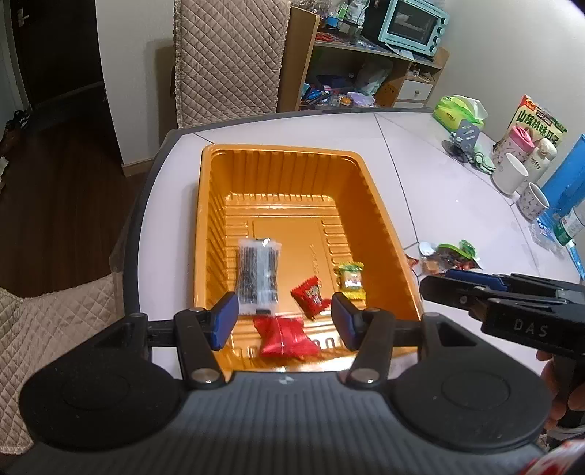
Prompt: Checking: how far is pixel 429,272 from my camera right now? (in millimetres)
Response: Looks like 344 millimetres.

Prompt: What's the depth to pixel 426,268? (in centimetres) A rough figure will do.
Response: Roughly 35 centimetres.

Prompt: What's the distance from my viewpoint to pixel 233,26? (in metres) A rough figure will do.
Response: It's 0.77 metres away.

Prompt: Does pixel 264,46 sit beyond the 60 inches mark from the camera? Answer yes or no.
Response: no

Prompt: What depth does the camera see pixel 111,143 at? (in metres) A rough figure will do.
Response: 1.43 metres, roughly.

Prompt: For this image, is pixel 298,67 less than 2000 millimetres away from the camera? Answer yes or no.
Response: yes

